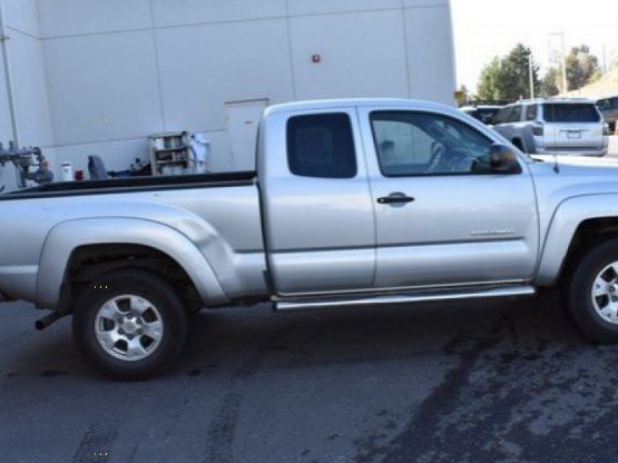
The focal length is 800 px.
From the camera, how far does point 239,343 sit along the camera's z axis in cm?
695

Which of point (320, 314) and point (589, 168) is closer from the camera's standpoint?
point (589, 168)

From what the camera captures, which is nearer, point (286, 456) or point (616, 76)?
point (286, 456)

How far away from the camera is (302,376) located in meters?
5.96

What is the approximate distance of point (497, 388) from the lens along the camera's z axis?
213 inches

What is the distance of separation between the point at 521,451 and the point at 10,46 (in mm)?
16385

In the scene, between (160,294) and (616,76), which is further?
(616,76)

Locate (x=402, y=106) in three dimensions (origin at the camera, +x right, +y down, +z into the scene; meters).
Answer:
(0.73, -0.98, 6.20)

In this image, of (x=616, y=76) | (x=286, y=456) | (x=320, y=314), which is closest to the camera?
(x=286, y=456)

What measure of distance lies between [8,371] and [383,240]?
331 centimetres

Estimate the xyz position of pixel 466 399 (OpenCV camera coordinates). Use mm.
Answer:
(1038, 1108, 5257)

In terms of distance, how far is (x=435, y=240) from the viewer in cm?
599

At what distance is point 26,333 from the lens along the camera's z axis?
7.84 metres

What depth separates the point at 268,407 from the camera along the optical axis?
5.38 m

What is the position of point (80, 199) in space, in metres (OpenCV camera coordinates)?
(-1.69, -0.24, 5.92)

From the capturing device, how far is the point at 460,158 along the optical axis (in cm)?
615

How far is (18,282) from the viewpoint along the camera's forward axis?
5.95 m

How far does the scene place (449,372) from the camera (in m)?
5.78

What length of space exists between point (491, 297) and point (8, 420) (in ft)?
11.8

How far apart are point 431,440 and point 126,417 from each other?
2055 mm

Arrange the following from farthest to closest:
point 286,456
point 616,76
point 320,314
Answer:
point 616,76
point 320,314
point 286,456

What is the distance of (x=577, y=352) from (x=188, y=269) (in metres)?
3.01

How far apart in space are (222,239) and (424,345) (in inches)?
73.8
